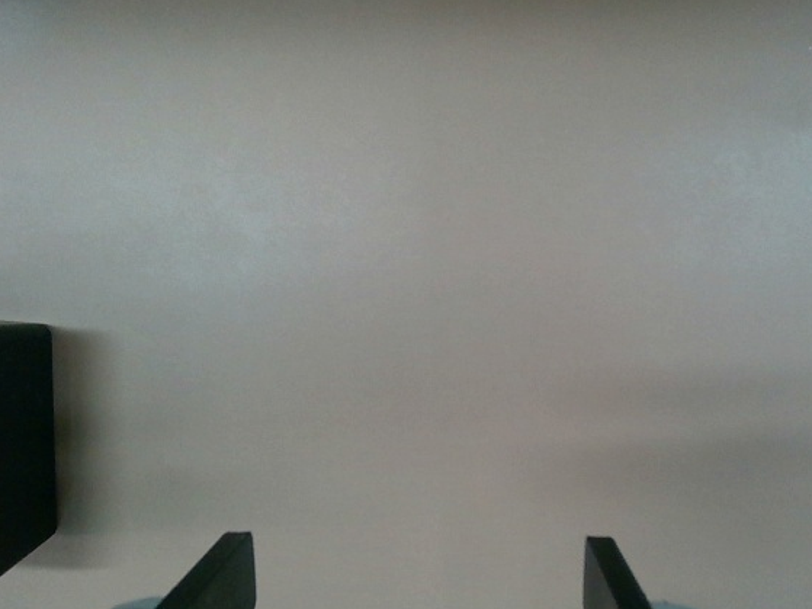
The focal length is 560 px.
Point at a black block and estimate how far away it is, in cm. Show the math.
Location: (25, 436)
Endpoints: (26, 324), (26, 555)
Apparent span = 555 - 324 = 231 px
Actual span ≈ 22.1 cm
Distance from the camera = focal length · actual span / apparent span = 560 · 22.1 / 231 = 53.6 cm
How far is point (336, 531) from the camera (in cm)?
57.7
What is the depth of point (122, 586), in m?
0.585
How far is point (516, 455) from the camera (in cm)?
56.4
